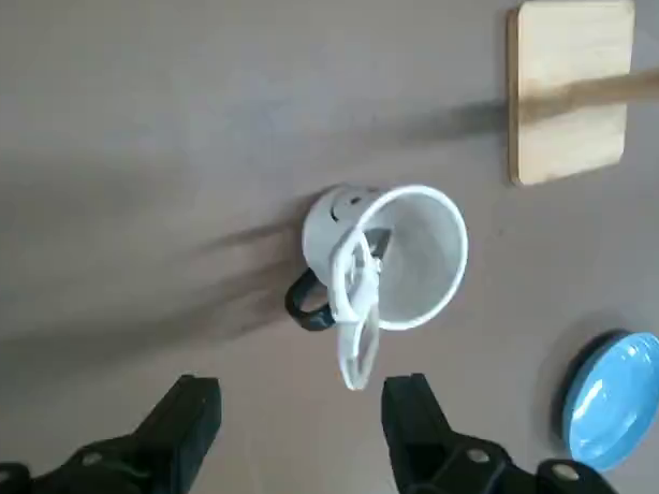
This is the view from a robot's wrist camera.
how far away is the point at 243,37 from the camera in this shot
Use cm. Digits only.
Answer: 27.9
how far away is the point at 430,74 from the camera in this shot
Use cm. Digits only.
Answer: 34.6
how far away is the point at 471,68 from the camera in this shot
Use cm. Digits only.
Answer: 36.2
